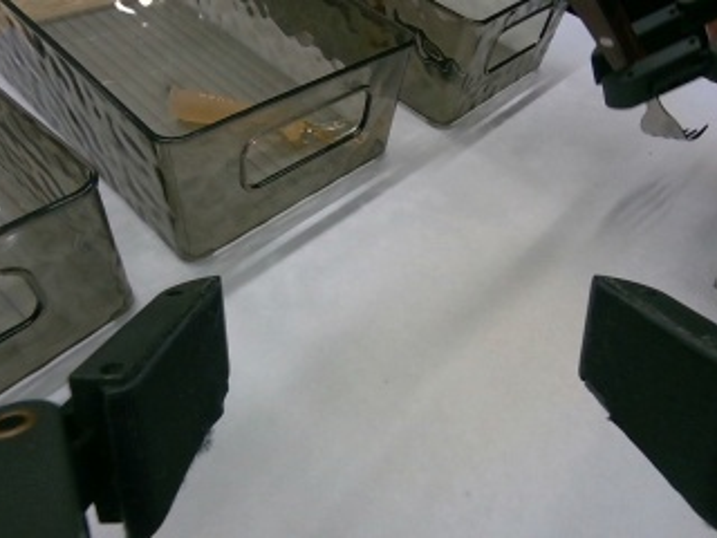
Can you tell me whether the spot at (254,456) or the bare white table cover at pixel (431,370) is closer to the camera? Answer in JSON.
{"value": "spot at (254,456)"}

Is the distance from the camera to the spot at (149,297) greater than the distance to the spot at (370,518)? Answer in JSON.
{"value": true}

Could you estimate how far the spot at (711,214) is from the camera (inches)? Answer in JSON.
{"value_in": 12.9}

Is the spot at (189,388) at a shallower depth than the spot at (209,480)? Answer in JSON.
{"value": true}

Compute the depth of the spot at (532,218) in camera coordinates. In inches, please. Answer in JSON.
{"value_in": 11.7}

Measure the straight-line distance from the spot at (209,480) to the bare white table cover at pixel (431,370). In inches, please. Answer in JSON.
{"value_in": 4.1}

